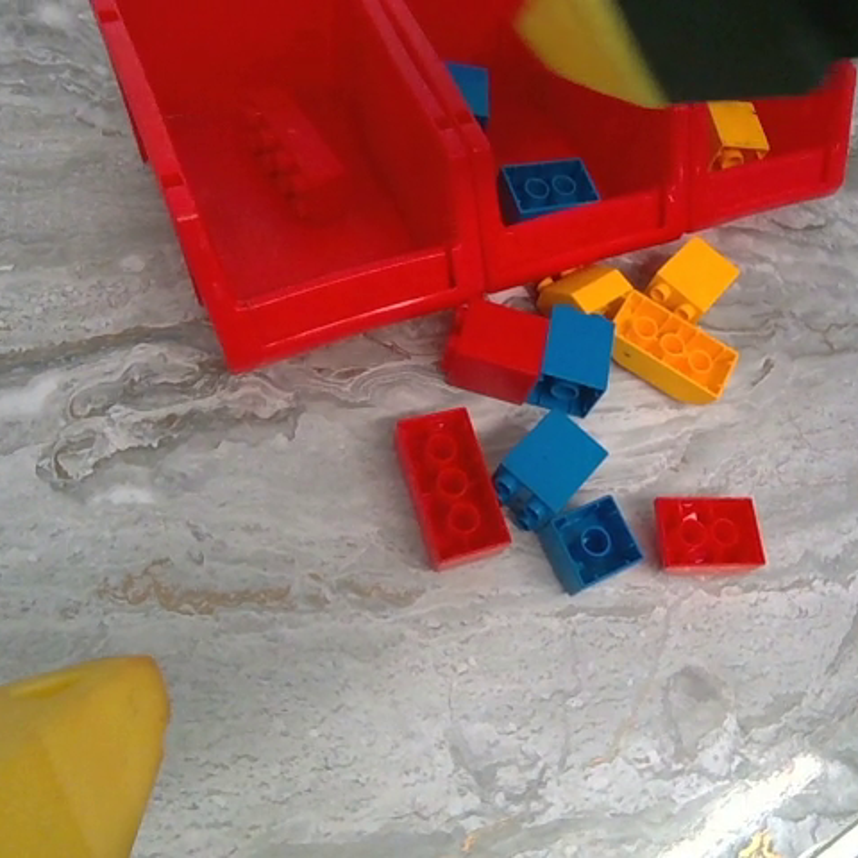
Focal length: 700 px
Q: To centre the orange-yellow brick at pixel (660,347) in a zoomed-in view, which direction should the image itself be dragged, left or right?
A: left
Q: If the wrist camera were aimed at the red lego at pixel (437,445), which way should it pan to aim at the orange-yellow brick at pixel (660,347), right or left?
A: right
